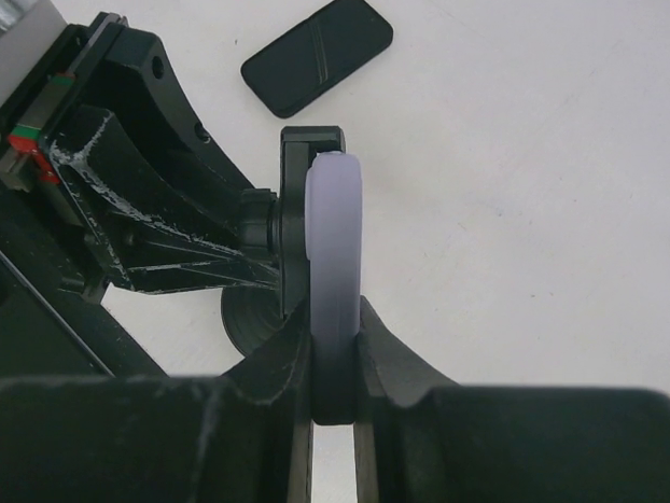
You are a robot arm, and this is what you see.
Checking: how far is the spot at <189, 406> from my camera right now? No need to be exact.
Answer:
3 centimeters.
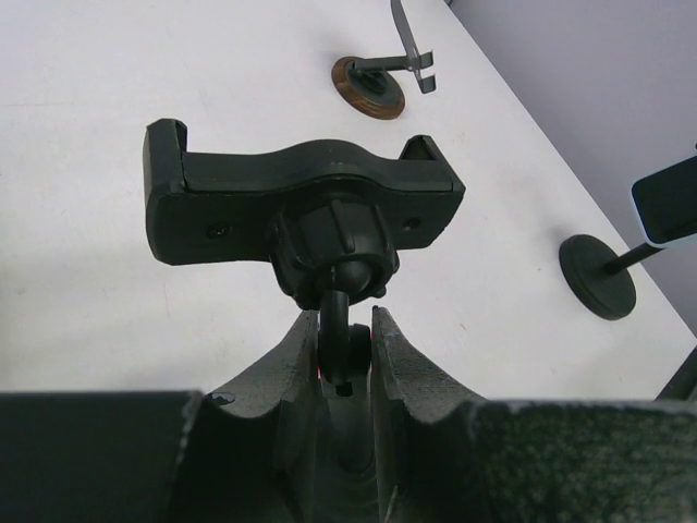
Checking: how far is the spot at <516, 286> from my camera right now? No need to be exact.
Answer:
42 centimeters.
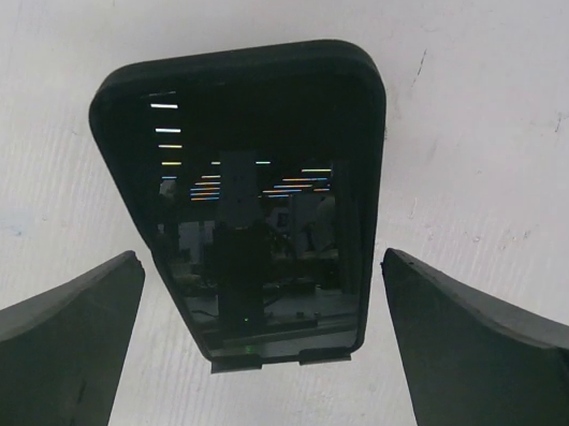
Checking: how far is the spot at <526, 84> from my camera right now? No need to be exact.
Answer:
25 centimeters.
